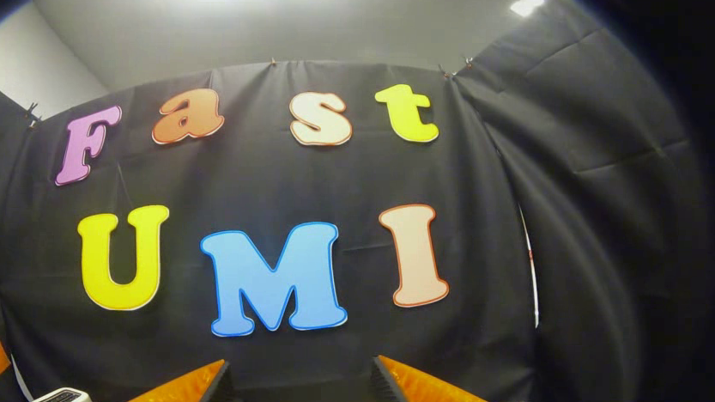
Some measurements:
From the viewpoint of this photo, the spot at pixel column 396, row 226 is 0.663 m away.
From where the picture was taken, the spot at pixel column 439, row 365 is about 0.594 m away.
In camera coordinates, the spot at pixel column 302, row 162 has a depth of 0.655 m.
